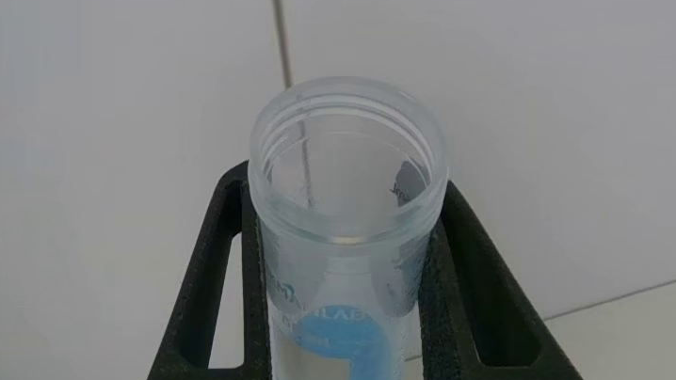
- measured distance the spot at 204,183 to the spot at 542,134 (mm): 240
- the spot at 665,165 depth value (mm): 500
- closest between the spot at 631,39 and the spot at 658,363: spot at 631,39
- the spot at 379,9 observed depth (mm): 347
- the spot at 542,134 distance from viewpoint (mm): 443
